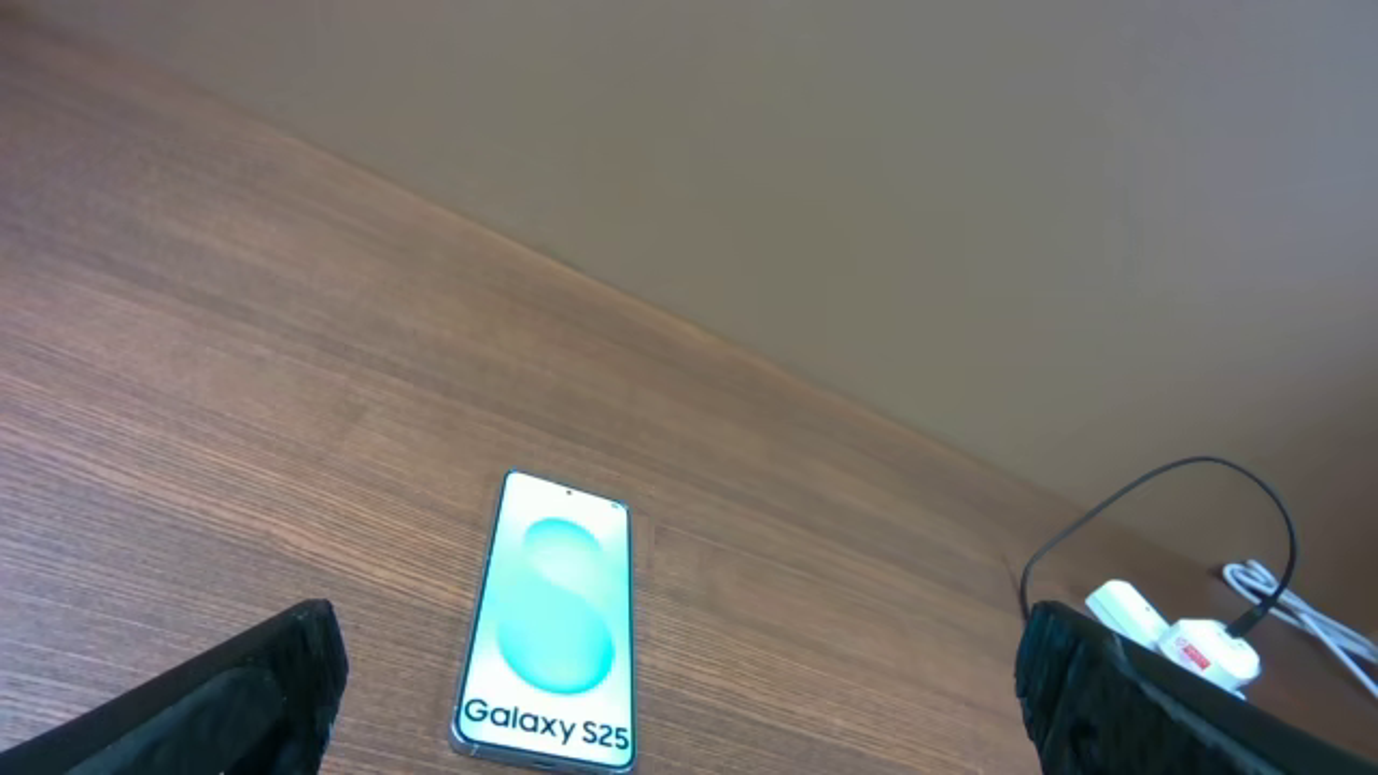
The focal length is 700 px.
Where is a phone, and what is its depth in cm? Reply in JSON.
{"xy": [547, 681], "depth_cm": 27.1}
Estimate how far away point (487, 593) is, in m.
0.292
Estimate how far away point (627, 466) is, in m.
0.422
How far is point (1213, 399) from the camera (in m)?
0.683
